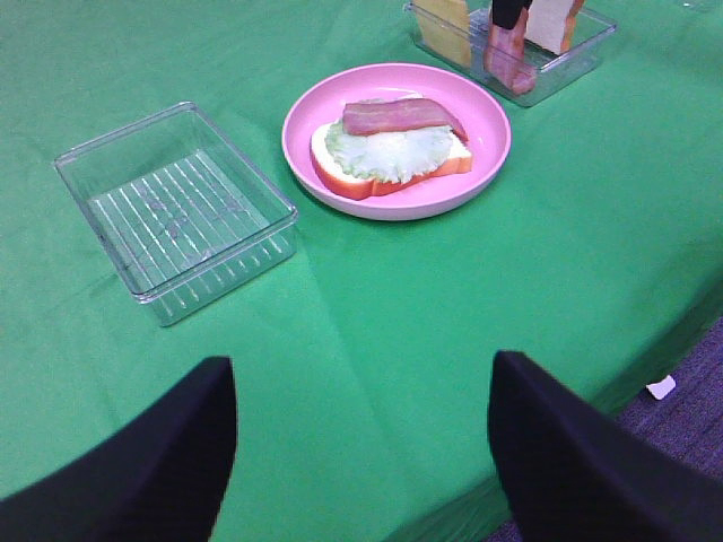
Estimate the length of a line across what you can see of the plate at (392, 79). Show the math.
Actual size ≈ 20.8 cm
Opposite edges: (282, 141), (511, 141)
Size in the image = 511 − 282 = 229 px
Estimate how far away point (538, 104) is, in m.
0.583
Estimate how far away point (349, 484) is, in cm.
34.2
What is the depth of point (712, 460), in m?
1.023
